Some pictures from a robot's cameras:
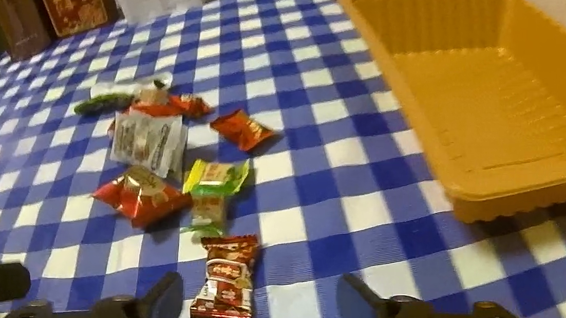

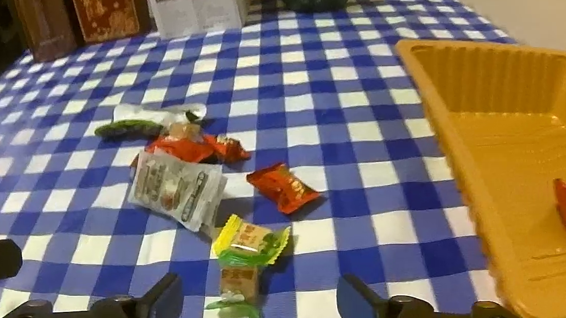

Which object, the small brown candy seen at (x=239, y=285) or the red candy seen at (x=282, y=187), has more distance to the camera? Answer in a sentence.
The red candy is further.
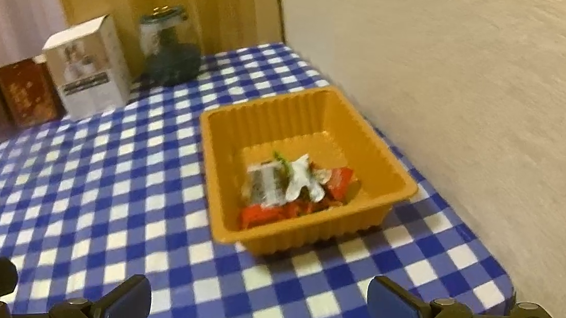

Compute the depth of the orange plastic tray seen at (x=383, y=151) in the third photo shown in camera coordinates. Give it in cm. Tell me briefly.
Maybe 43.0cm.
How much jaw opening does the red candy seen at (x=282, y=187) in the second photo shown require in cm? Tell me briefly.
Roughly 2.5cm.
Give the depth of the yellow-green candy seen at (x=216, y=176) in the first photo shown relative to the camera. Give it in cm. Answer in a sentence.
Its depth is about 26.9cm.
